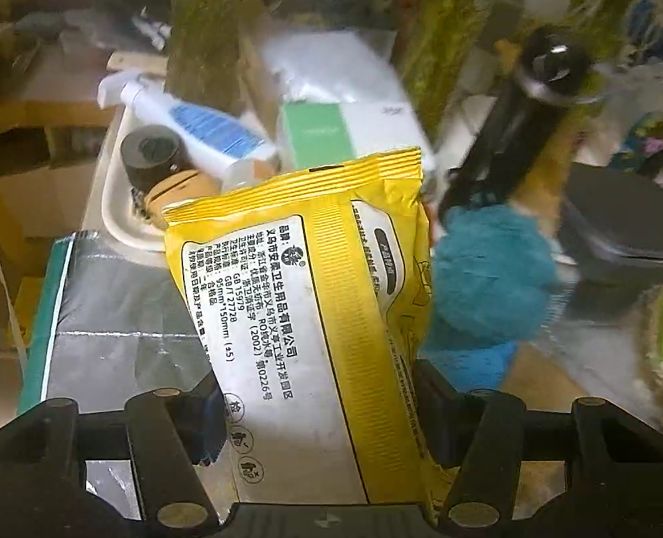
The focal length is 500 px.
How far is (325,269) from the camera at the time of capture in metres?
0.122

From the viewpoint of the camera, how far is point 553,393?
393 millimetres

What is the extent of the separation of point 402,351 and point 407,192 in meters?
0.046

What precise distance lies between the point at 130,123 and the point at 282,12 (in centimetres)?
37.2

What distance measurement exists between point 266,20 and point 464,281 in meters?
0.370

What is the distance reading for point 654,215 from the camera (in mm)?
488

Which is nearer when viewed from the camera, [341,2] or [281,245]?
[281,245]

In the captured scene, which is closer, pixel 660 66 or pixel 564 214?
pixel 564 214

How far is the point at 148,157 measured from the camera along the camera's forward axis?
417mm

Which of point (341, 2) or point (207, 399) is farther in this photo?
point (341, 2)

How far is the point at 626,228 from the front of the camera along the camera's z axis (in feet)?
1.510

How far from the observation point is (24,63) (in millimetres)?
646

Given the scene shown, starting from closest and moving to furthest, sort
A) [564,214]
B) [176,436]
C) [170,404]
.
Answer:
[176,436] < [170,404] < [564,214]

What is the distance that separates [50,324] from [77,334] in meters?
0.028

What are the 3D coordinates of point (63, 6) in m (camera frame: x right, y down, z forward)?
(-0.497, -0.485, 0.717)

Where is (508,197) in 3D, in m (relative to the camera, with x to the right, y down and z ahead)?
(0.173, -0.069, 0.455)

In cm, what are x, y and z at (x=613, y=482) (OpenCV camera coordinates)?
(4.2, 3.2, 5.9)

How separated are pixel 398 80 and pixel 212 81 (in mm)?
197

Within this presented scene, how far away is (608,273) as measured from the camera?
46.4 cm

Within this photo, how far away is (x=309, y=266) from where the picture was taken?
123 millimetres

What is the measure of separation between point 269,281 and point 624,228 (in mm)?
474

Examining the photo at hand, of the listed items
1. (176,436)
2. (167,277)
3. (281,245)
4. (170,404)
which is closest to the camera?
(176,436)

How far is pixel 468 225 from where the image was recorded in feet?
1.327
